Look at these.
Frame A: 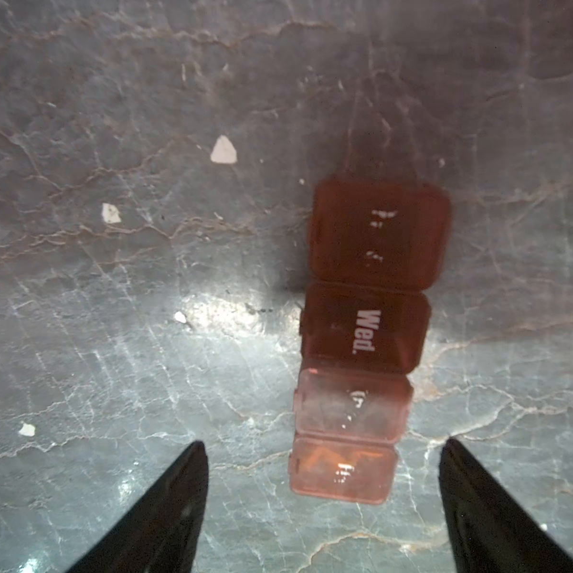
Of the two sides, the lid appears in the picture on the right.
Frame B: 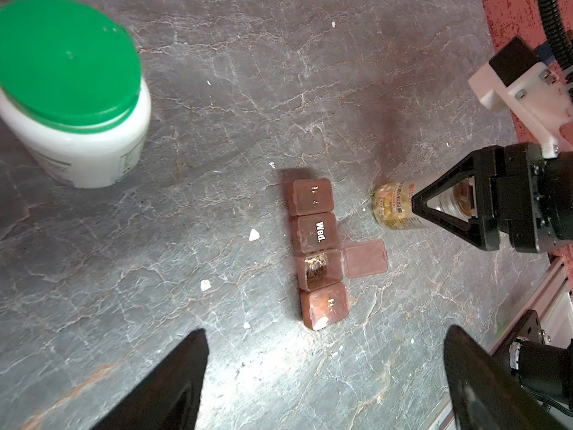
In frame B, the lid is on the left.
